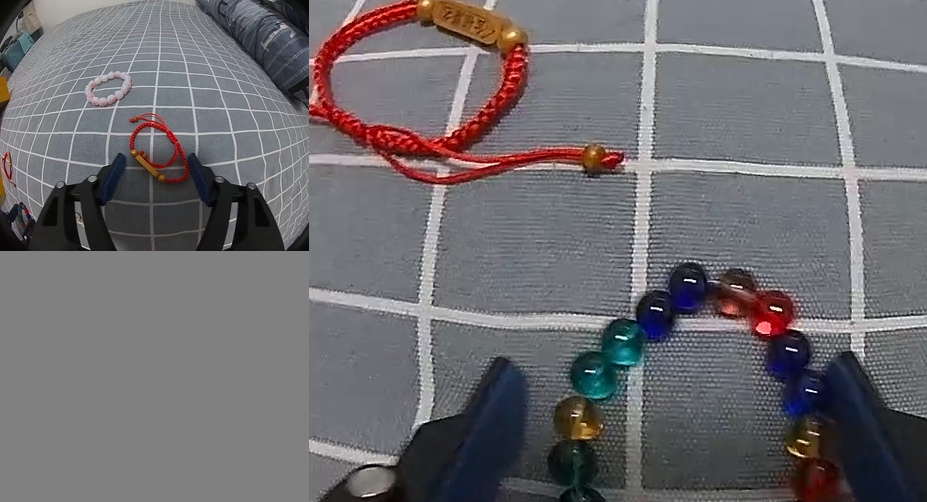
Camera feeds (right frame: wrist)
[request] What is the distance between the camera and the spot at x=823, y=365?
[reply] ~11 centimetres
[request] Give the depth of the spot at x=469, y=130 relative to the camera.
[reply] ~14 centimetres
[request] What distance is the spot at x=440, y=424 from the camera at?
[reply] ~9 centimetres
[request] Which of these is closer to the viewer: the spot at x=823, y=60 or the spot at x=752, y=368?
[reply] The spot at x=752, y=368
